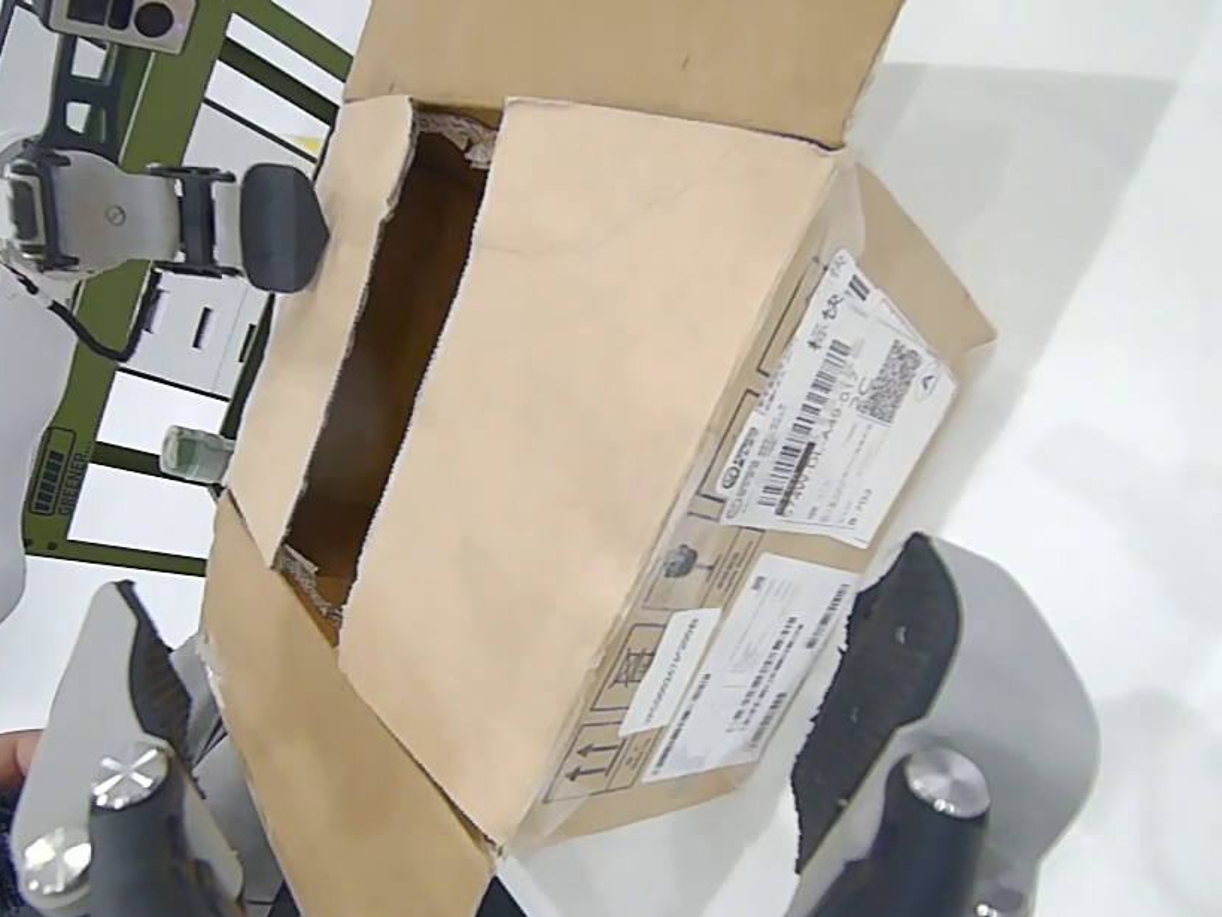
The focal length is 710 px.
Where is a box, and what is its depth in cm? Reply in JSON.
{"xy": [611, 377], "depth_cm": 21.9}
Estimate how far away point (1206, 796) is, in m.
0.221
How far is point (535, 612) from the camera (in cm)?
23.3
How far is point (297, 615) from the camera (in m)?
0.351
